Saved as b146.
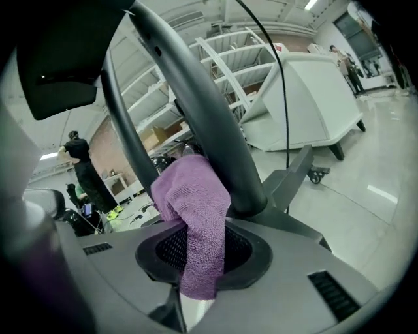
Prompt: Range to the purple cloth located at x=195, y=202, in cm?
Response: About 8.3 cm.

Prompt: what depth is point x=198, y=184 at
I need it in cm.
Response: About 9.2 cm.

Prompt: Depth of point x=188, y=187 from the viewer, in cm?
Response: About 9.0 cm.

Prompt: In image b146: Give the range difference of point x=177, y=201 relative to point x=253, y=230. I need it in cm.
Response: About 2.1 cm.

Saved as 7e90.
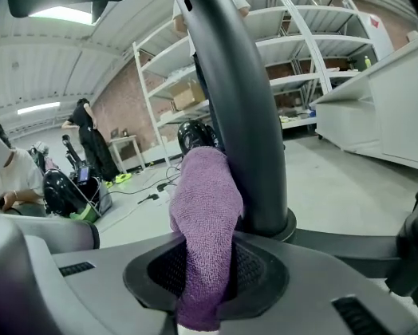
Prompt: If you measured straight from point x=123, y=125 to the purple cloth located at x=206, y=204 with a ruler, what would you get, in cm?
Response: About 349.0 cm.

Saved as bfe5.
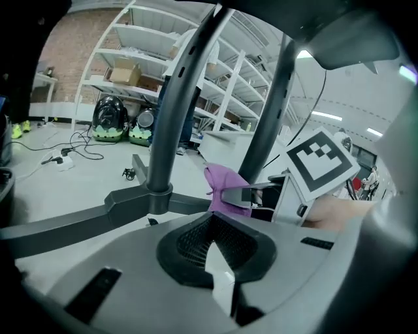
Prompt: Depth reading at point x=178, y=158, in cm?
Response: About 90.2 cm.

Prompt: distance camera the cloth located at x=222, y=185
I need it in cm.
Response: About 18.0 cm.

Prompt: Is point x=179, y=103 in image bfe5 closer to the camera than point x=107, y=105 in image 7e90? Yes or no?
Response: Yes.

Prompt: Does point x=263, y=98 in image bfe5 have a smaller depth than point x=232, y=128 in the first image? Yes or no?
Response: No.

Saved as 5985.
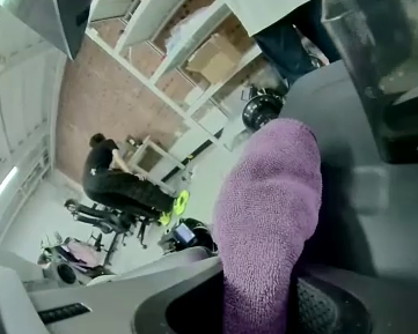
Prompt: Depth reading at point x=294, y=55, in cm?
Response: About 54.9 cm.

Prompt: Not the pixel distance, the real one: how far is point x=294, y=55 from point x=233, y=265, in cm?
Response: About 73.9 cm.

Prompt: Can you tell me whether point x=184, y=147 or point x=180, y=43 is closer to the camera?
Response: Point x=180, y=43.

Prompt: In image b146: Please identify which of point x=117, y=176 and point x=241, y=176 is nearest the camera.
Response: Point x=241, y=176.

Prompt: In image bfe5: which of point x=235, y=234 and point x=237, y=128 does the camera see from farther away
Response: Point x=237, y=128.

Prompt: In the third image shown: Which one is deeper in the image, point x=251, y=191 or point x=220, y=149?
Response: Point x=220, y=149.

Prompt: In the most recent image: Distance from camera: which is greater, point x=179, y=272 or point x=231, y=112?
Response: Point x=231, y=112.

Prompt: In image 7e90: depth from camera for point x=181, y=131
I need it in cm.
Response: About 99.3 cm.

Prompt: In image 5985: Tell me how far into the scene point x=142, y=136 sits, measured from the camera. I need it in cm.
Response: About 295.5 cm.

